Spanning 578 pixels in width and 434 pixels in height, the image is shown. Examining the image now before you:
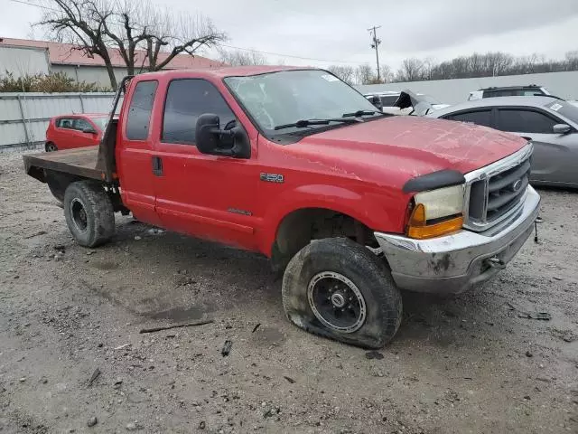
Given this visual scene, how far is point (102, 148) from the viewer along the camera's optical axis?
5.07 meters

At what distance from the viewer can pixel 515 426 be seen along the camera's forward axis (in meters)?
2.59

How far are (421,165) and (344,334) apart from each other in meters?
1.31

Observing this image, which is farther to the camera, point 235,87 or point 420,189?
point 235,87

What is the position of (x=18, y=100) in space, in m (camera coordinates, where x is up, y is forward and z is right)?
(4.41, 18.39, -10.27)

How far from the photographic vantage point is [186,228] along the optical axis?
178 inches

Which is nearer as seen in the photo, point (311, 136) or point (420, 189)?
point (420, 189)

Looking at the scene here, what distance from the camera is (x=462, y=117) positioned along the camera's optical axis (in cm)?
820

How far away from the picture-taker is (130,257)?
221 inches

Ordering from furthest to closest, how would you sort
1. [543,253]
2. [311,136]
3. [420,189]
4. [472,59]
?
1. [472,59]
2. [543,253]
3. [311,136]
4. [420,189]

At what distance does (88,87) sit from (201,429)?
26.6 m

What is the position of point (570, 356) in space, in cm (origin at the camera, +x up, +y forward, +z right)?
(-92, 321, 186)

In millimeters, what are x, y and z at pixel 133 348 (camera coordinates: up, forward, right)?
(-967, 3566, -1147)

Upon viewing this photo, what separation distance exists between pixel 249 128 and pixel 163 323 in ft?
5.65

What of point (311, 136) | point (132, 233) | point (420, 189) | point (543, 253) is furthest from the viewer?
point (132, 233)

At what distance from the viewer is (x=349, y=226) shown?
3695 millimetres

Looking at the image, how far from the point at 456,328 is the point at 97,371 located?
8.55 ft

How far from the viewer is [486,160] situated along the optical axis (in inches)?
125

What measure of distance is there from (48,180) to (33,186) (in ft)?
14.7

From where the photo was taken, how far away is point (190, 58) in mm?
53750

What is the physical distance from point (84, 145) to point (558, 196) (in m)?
10.8

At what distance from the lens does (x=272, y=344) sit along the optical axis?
3559mm

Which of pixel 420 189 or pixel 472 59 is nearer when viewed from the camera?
pixel 420 189
